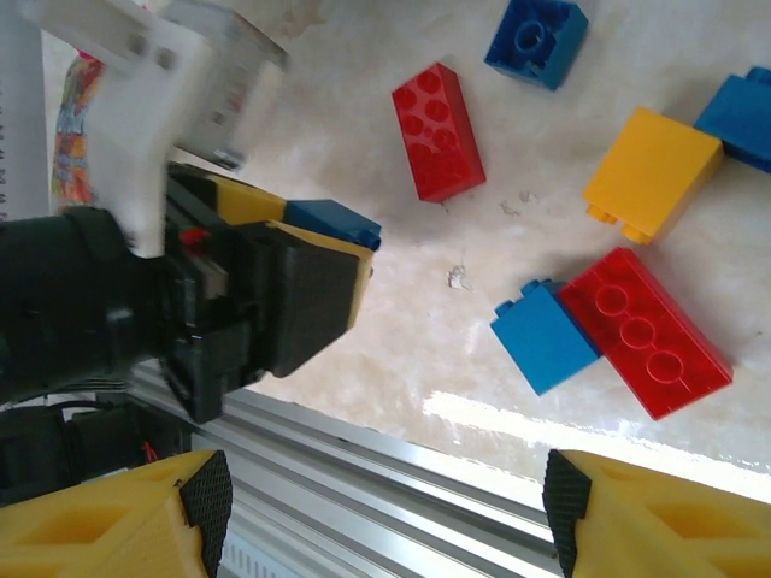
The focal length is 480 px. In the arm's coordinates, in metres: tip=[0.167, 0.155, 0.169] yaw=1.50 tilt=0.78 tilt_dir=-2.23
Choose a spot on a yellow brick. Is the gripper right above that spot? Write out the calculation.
Yellow brick: at (659, 161)
Going straight down, the gripper lands at: (584, 367)
Offset right in the image ≈ 0.026 m
Offset up in the image ≈ 0.079 m
Image right, in the arm's axes = (cos(yaw), sin(yaw)) = (cos(1.50), sin(1.50)) = (0.071, 0.997)
Image up, in the arm's axes = (-sin(yaw), cos(yaw)) = (-0.997, 0.071)
Move = offset right × image right + offset up × image up = 0.026 × (0.071, 0.997) + 0.079 × (-0.997, 0.071) = (-0.077, 0.032) m
Target = tip + move = (0.167, 0.155) + (-0.077, 0.032) = (0.090, 0.187) m
Distance to move = √((-0.077)² + 0.032²) = 0.083 m
Lined up (within 0.02 m)? 0.083 ≥ 0.02, so no
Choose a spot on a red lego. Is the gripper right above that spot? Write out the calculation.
Red lego: at (446, 163)
Going straight down, the gripper lands at: (584, 367)
Offset right in the image ≈ -0.072 m
Offset up in the image ≈ 0.094 m
Image right, in the arm's axes = (cos(yaw), sin(yaw)) = (cos(1.50), sin(1.50)) = (0.071, 0.997)
Image up, in the arm's axes = (-sin(yaw), cos(yaw)) = (-0.997, 0.071)
Move = offset right × image right + offset up × image up = -0.072 × (0.071, 0.997) + 0.094 × (-0.997, 0.071) = (-0.099, -0.065) m
Target = tip + move = (0.167, 0.155) + (-0.099, -0.065) = (0.068, 0.090) m
Distance to move = √((-0.099)² + (-0.065)²) = 0.118 m
Lined up (within 0.02 m)? 0.118 ≥ 0.02, so no
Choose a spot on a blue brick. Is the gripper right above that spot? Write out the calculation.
Blue brick: at (539, 36)
Going straight down, the gripper lands at: (584, 367)
Offset right in the image ≈ -0.024 m
Offset up in the image ≈ 0.145 m
Image right, in the arm's axes = (cos(yaw), sin(yaw)) = (cos(1.50), sin(1.50)) = (0.071, 0.997)
Image up, in the arm's axes = (-sin(yaw), cos(yaw)) = (-0.997, 0.071)
Move = offset right × image right + offset up × image up = -0.024 × (0.071, 0.997) + 0.145 × (-0.997, 0.071) = (-0.146, -0.014) m
Target = tip + move = (0.167, 0.155) + (-0.146, -0.014) = (0.021, 0.141) m
Distance to move = √((-0.146)² + (-0.014)²) = 0.147 m
Lined up (within 0.02 m)? 0.147 ≥ 0.02, so no
